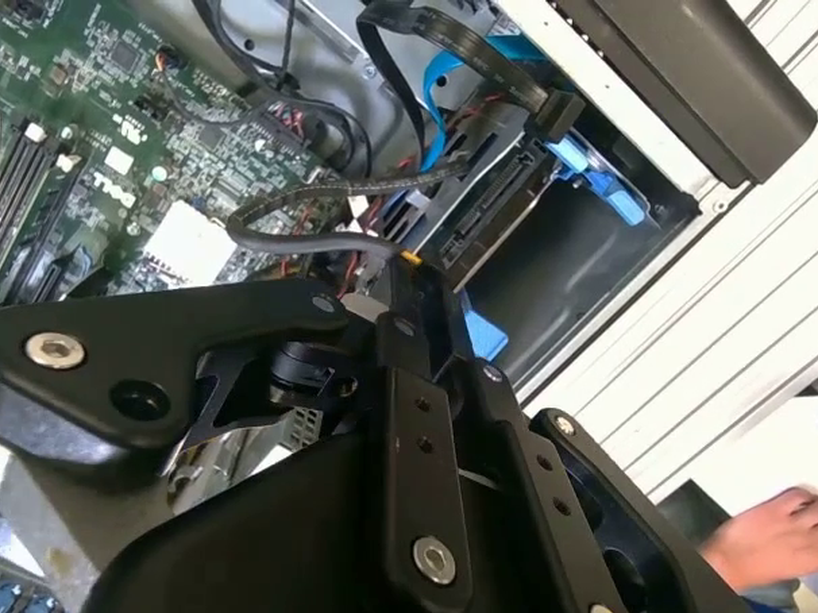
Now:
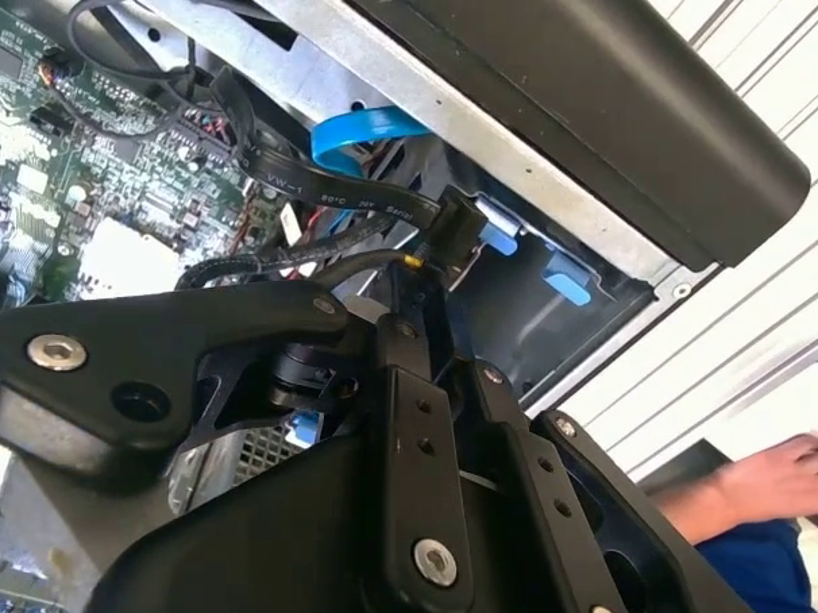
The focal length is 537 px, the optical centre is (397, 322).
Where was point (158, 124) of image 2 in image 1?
[242, 117]
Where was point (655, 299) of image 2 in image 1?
[699, 213]
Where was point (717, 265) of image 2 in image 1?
[748, 183]
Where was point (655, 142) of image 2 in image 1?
[702, 70]
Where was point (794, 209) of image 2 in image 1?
[803, 138]
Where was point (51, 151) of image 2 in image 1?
[142, 136]
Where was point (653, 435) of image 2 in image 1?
[660, 462]
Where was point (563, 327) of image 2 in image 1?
[610, 267]
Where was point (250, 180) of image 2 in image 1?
[316, 171]
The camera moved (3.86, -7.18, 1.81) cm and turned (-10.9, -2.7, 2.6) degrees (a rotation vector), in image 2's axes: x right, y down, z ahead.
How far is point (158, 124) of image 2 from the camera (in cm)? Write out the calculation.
Same point in image 1: (242, 117)
Lens distortion: small
Corrected for the turn = (242, 117) rotated by (10.9, 2.7, -2.6) degrees = (243, 1)
Disparity in y = 1 - 124 = -123 px
Pixels from centre = 1 - 322 = -321 px
Depth = (focal length × move down - pixels from centre × move ahead) / disparity = (537 × (-7.18) - (-321) × 1.81) / (-123) = (-3855.66 - (-581.01)) / (-123) = -3274.65 / (-123) = 26.6 cm
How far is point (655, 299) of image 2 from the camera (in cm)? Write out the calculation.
Same point in image 1: (699, 213)
Lens distortion: small
Corrected for the turn = (699, 213) rotated by (10.9, 2.7, -2.6) degrees = (746, 80)
Disparity in y = 80 - 299 = -219 px
Pixels from centre = 80 - 322 = -242 px
Depth = (focal length × move down - pixels from centre × move ahead) / disparity = (537 × (-7.18) - (-242) × 1.81) / (-219) = (-3855.66 - (-438.02)) / (-219) = -3417.64 / (-219) = 15.6 cm
